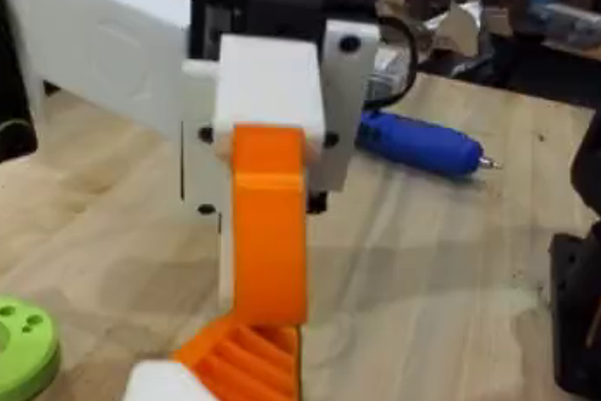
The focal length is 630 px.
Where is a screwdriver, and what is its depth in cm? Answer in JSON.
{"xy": [422, 146], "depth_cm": 63.1}
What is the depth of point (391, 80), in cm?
78.8
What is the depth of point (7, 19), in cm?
27.2
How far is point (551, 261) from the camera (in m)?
0.536
